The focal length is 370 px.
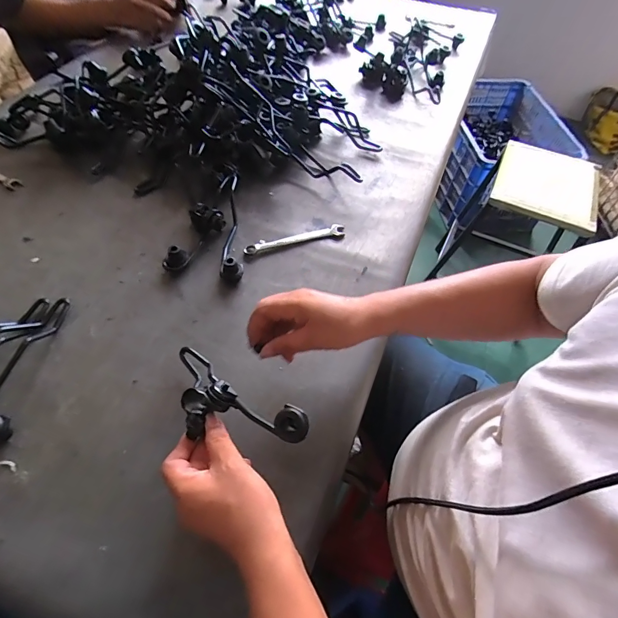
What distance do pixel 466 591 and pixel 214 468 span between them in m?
0.23

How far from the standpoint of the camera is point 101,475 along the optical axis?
1.334ft

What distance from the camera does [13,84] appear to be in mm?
1603

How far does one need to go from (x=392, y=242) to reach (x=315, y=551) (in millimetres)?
435

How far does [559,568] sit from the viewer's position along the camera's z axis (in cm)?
22.7

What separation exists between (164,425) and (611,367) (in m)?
0.43

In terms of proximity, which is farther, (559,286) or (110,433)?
(110,433)

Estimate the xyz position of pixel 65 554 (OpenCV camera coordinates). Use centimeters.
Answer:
(-23.8, 23.9, 36.3)

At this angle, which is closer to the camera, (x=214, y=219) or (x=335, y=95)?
(x=214, y=219)

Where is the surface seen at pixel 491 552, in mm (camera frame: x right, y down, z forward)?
(141, 189, 289)

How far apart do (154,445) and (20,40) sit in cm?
116.9

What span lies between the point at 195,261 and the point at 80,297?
6.51 inches

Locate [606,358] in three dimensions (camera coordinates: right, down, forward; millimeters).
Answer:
(203, 34, 255)

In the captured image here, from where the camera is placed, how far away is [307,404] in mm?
460

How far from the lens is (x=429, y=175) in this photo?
703 millimetres

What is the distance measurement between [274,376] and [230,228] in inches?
10.59

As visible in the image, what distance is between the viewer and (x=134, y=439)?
42.8 cm

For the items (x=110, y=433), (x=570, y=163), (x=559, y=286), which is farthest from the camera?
(x=570, y=163)

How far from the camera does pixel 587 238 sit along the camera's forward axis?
0.98 metres

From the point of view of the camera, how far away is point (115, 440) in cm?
42.6

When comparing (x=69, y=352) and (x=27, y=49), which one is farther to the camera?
(x=27, y=49)

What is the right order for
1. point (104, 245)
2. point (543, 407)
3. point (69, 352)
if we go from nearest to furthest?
1. point (543, 407)
2. point (69, 352)
3. point (104, 245)

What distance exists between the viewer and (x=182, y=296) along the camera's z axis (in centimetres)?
53.9
